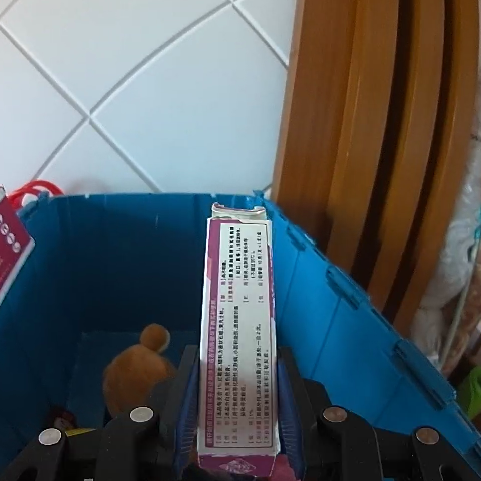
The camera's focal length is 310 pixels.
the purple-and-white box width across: 2.8 centimeters
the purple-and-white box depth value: 11.5 centimeters
